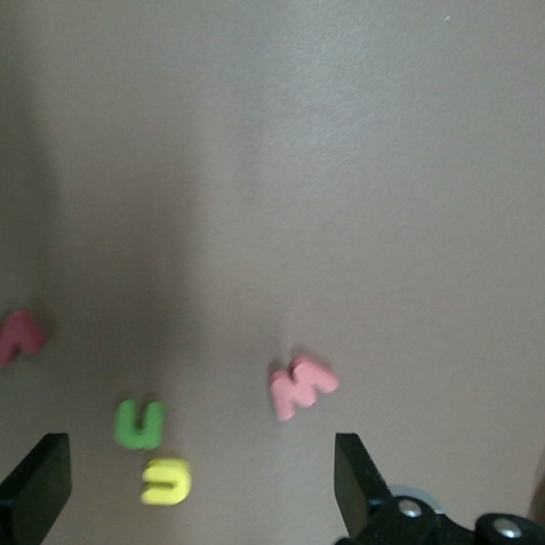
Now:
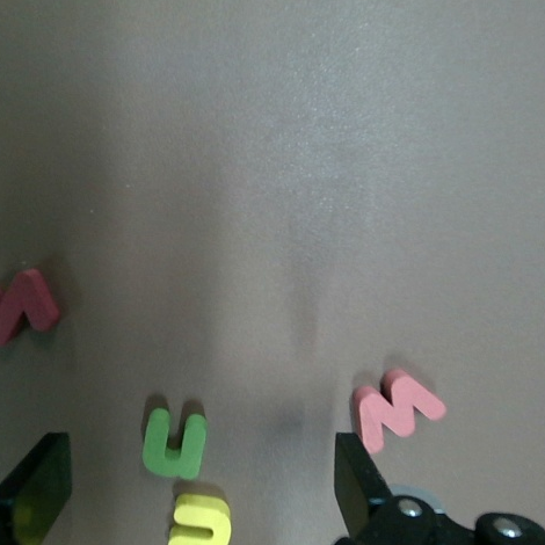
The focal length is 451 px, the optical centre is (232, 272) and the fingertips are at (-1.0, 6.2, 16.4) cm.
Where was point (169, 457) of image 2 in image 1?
[136, 434]
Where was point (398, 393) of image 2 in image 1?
[301, 375]
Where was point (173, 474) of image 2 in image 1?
[140, 446]
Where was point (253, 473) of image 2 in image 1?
[202, 440]
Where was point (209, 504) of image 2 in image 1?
[170, 465]
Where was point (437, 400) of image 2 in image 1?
[331, 379]
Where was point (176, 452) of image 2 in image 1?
[141, 431]
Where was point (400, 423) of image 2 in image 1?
[304, 397]
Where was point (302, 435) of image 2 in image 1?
[235, 409]
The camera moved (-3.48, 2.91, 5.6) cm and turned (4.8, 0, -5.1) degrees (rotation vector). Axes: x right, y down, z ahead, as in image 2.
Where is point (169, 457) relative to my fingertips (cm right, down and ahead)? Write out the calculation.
In image 1: (136, 434)
Lens distortion: small
Corrected for the turn = (136, 434) rotated by (-4.8, 0, 5.1) degrees = (117, 468)
Shift in x = 117 − 169 = -52 px
Pixels from centre = 117 − 232 = -115 px
Depth = (focal length × move right − pixels from centre × move ahead) / shift = (451 × (-3.48) − (-115) × 5.6) / (-52) = (-1569.48 − (-644)) / (-52) = -925.48 / (-52) = 17.8 cm
Right of the camera = (x − centre x) × depth / focal length = (169 − 232) × 17.8 / 451 = -2.5 cm
Down from the camera = (y − centre y) × depth / focal length = (457 − 272) × 17.8 / 451 = 7.3 cm
Offset = (right, down, depth) − fingertips = (-2.5, 7.3, 17.8) − (-1.0, 6.2, 16.4) = (-1.5, 1.1, 1.4) cm
Is that point where the fingertips would close? maybe
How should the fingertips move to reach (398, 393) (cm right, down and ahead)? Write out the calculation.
In image 1: (301, 375)
Lens distortion: small
Corrected for the turn = (301, 375) rotated by (-4.8, 0, 5.1) degrees = (291, 422)
Shift in x = 291 − 398 = -107 px
Pixels from centre = 291 − 232 = 59 px
Depth = (focal length × move right − pixels from centre × move ahead) / shift = (451 × (-3.48) − 59 × 5.6) / (-107) = (-1569.48 − 330.4) / (-107) = -1899.88 / (-107) = 17.8 cm
Right of the camera = (x − centre x) × depth / focal length = (398 − 232) × 17.8 / 451 = 6.6 cm
Down from the camera = (y − centre y) × depth / focal length = (393 − 272) × 17.8 / 451 = 4.8 cm
Offset = (right, down, depth) − fingertips = (6.6, 4.8, 17.8) − (-1.0, 6.2, 16.4) = (7.6, -1.4, 1.4) cm
Is that point where the fingertips would close? no
